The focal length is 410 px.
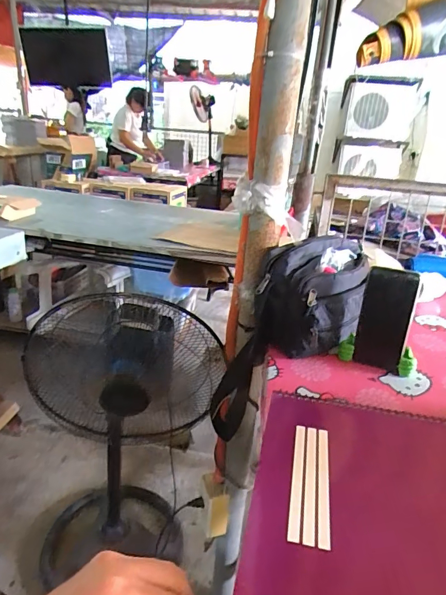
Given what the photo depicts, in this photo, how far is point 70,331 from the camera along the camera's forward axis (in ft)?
6.813

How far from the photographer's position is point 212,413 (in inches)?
32.96

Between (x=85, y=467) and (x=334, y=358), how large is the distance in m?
1.197

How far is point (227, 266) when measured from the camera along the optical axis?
5.368 ft

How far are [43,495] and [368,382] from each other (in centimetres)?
131.7

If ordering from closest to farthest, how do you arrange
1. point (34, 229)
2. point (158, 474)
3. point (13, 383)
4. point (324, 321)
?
point (324, 321)
point (158, 474)
point (34, 229)
point (13, 383)

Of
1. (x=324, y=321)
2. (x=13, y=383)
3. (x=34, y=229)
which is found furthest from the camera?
(x=13, y=383)

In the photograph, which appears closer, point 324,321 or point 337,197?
point 324,321

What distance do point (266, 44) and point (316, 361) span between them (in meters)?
0.492

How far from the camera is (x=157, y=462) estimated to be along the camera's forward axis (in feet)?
5.010

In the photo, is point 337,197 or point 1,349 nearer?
point 337,197

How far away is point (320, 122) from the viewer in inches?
45.39

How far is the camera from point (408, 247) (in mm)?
1411

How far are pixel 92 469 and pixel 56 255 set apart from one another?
38.70 inches

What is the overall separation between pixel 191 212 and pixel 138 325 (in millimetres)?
1518

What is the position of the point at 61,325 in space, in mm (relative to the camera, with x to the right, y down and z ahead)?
(-829, 141, 2081)

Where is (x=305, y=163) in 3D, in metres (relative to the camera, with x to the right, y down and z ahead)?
(0.244, -0.395, 1.202)

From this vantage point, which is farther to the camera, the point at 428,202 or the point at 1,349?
the point at 1,349

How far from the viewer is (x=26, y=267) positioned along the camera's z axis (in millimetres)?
2052

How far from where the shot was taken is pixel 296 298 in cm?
62.6

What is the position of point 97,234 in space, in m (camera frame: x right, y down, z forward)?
(-0.537, -0.270, 1.741)

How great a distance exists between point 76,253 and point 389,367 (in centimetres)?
156.3

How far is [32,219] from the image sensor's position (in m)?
1.816
